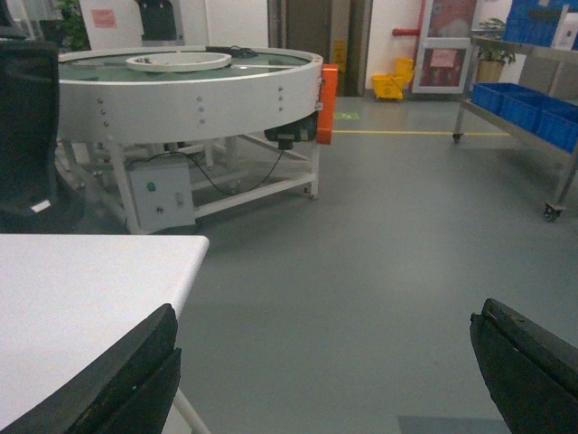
The white table at column 80, row 298 sits 0.48 m from the camera.
The Euclidean distance from the spot at column 30, row 207 to the white table at column 80, row 298 measures 0.84 m.
Measured from the camera, the spot at column 539, row 111 is 2.38 m away.
